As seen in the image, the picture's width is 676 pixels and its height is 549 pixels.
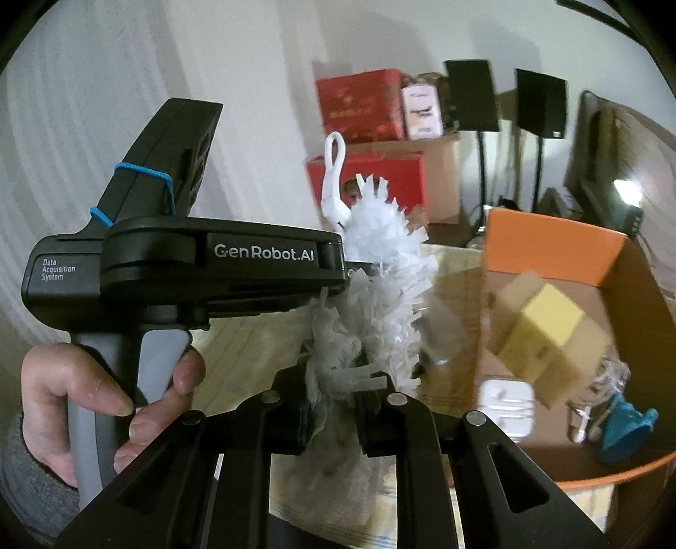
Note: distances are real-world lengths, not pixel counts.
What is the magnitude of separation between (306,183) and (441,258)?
384 mm

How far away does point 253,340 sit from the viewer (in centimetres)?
32.6

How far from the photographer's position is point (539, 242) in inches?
9.95

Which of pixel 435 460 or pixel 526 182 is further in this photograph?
pixel 526 182

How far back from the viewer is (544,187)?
0.744 meters

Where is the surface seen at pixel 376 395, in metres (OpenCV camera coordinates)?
(0.016, 0.041, 0.085)

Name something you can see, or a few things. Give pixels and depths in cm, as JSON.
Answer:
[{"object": "yellow carton", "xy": [549, 321], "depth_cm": 15.7}, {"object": "open orange box", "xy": [549, 249], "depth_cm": 25.0}, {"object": "worktop", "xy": [456, 287], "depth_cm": 31.2}]

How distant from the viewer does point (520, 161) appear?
74.4cm

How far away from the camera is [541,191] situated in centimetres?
76.1

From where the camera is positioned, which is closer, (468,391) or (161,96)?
(468,391)

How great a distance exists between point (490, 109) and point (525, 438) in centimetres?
74.8

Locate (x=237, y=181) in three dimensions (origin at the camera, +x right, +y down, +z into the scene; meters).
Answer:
(-0.171, -0.182, 0.433)

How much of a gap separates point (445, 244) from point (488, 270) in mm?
370

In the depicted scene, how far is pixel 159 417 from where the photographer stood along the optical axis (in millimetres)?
74

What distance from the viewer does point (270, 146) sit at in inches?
19.29

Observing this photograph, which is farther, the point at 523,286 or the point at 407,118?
the point at 407,118

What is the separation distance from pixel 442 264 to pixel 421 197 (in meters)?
0.323

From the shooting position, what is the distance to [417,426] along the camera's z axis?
6.3 centimetres
